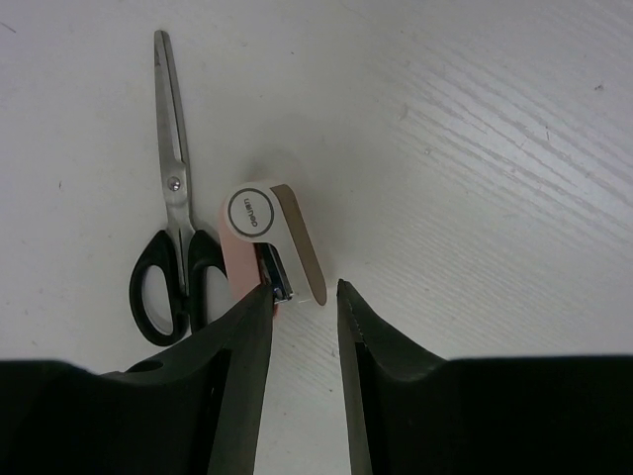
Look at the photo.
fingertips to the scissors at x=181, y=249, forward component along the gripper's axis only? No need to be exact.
~4 cm

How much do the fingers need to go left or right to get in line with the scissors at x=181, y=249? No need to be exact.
Left 6 cm

